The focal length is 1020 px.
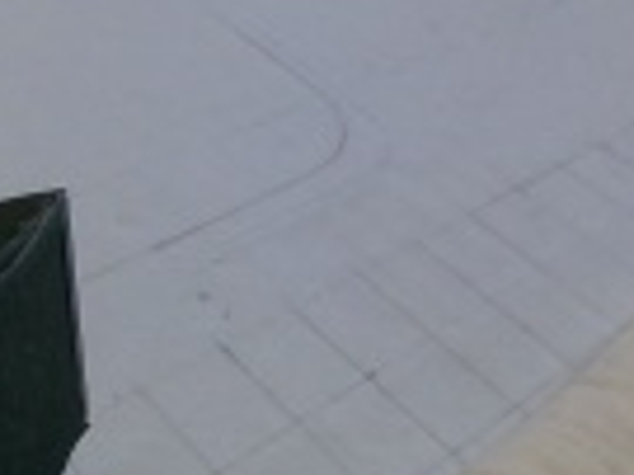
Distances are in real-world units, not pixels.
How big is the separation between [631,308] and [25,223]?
7.01 inches

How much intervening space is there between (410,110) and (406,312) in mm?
83

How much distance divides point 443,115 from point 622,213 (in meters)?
0.059

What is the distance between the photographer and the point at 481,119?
0.963ft

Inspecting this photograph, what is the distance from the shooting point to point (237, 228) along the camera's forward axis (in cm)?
24.2

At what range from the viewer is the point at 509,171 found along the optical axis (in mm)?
275

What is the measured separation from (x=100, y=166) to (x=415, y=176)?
80 millimetres

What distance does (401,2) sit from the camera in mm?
341

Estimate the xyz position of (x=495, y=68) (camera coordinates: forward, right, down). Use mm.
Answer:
(317, 57, -53)

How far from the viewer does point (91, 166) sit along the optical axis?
0.824 feet

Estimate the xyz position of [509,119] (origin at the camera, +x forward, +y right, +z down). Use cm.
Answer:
(29.6, 5.7, -3.5)

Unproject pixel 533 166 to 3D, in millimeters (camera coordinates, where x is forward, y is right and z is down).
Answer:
(278, 60, -20)

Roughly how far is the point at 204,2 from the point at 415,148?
9.1 centimetres

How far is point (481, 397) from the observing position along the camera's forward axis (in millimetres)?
211

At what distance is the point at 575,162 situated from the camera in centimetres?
28.4

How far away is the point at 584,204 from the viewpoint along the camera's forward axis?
268 millimetres

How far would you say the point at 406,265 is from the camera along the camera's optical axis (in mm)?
240

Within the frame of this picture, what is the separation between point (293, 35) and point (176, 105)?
0.056 meters
